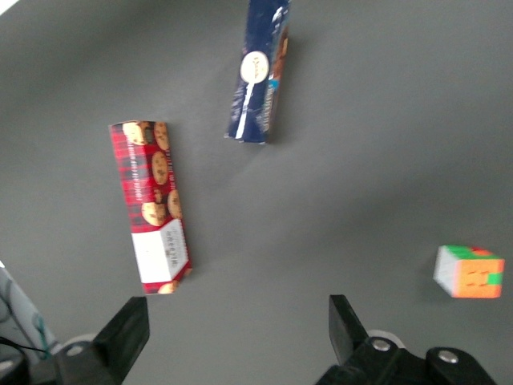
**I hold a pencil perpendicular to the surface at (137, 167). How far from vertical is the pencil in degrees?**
approx. 2 degrees

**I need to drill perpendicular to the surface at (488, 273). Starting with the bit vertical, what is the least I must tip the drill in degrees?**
approx. 2 degrees

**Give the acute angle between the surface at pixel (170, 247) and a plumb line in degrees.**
approx. 5 degrees

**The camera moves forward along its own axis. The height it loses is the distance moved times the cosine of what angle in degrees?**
approx. 11 degrees

